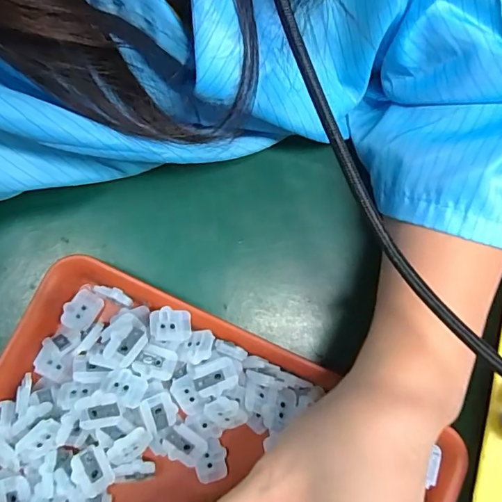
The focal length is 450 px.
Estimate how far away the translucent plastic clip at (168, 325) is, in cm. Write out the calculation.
Opposite edges: (149, 325), (191, 325)
Physical span ≈ 2.2 cm
Span in pixels = 191 - 149 = 42 px
Depth = focal length * physical span / span in pixels = 450 * 2.2 / 42 = 23.6 cm
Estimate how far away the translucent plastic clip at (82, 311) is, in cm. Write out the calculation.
Opposite edges: (96, 293), (66, 327)
Physical span ≈ 2.4 cm
Span in pixels = sqrt((96 - 66)^2 + (327 - 293)^2) = 45 px
Depth = focal length * physical span / span in pixels = 450 * 2.4 / 45 = 24.0 cm
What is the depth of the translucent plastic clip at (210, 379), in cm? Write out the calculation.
Opposite edges: (193, 386), (236, 368)
Physical span ≈ 2.4 cm
Span in pixels = sqrt((236 - 193)^2 + (386 - 368)^2) = 47 px
Depth = focal length * physical span / span in pixels = 450 * 2.4 / 47 = 23.0 cm
